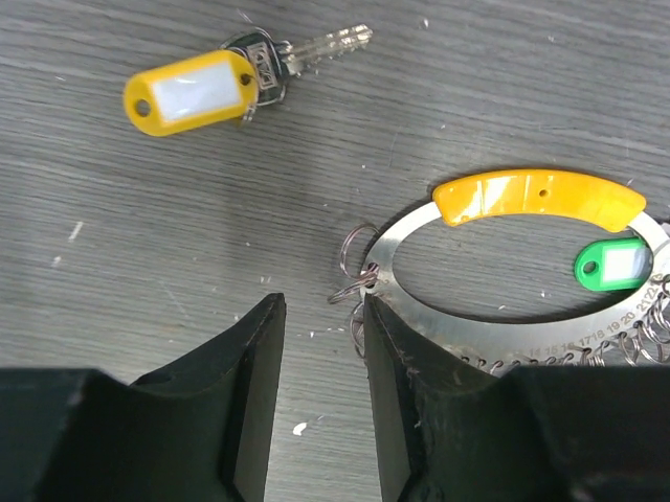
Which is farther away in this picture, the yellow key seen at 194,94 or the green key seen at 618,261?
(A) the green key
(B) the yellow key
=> A
